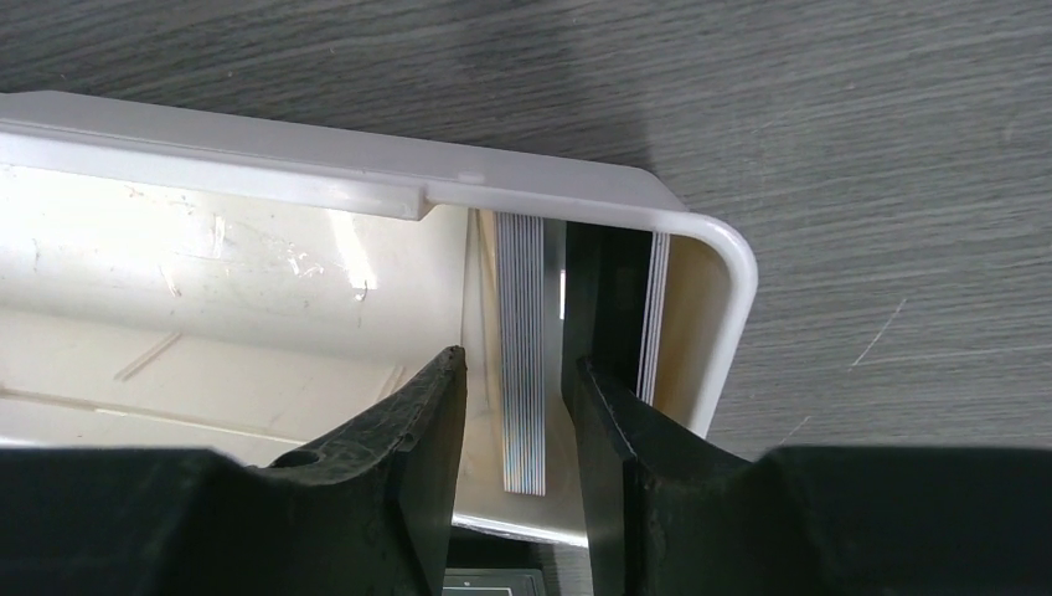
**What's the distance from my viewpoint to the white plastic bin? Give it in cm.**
18.8 cm

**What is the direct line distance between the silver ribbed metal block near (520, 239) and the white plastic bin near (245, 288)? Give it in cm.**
12.0 cm

